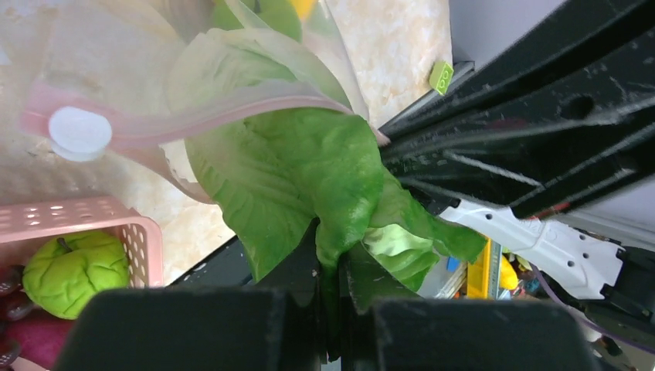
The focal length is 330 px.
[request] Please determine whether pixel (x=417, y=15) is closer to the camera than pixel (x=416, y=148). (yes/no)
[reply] No
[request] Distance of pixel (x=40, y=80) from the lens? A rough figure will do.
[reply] ~25 centimeters
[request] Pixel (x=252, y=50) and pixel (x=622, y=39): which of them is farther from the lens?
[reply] Pixel (x=252, y=50)
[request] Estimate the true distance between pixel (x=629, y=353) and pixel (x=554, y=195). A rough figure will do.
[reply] ~39 centimeters
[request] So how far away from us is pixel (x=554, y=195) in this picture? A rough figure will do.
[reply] ~14 centimeters
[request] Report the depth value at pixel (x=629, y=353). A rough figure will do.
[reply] ~38 centimeters
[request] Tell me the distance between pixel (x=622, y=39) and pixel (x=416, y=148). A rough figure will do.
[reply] ~7 centimeters
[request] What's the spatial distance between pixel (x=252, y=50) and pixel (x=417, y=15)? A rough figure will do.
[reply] ~45 centimeters
